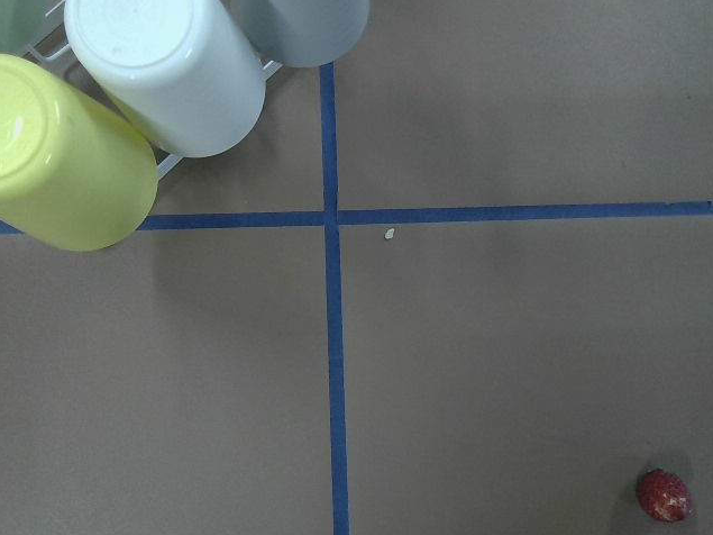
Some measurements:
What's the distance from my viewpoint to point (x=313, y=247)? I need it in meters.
0.348m
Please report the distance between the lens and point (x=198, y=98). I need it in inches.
8.7in
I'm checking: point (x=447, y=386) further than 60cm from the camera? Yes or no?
No
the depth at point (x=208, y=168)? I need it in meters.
0.349m
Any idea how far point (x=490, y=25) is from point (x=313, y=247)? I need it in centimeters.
20.0cm
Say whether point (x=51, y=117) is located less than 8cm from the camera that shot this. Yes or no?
No
